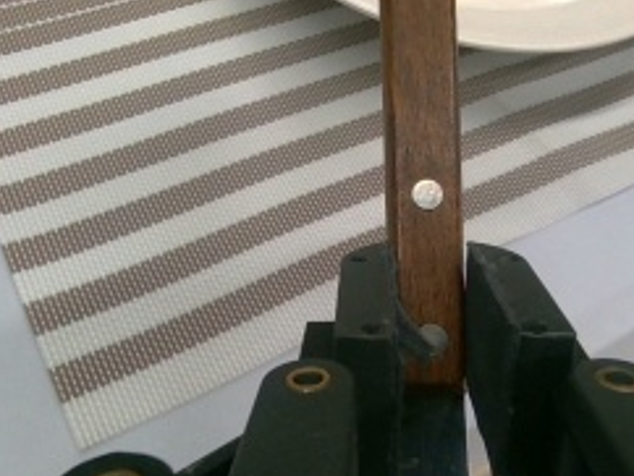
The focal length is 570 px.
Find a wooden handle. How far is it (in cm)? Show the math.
Position in the image: (428, 119)
Edge pixels: (385, 181), (459, 179)
Size in pixels = √((459 − 385)² + (181 − 179)²) = 74 px
True size ≈ 1.3 cm
Distance from the camera = focal length × true size ÷ size in pixels = 570 × 1.3 ÷ 74 = 10.0 cm
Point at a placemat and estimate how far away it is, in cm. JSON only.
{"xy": [161, 95], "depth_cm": 21.0}
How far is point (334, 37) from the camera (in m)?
0.232
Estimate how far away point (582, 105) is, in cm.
23.5
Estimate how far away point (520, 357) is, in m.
0.076
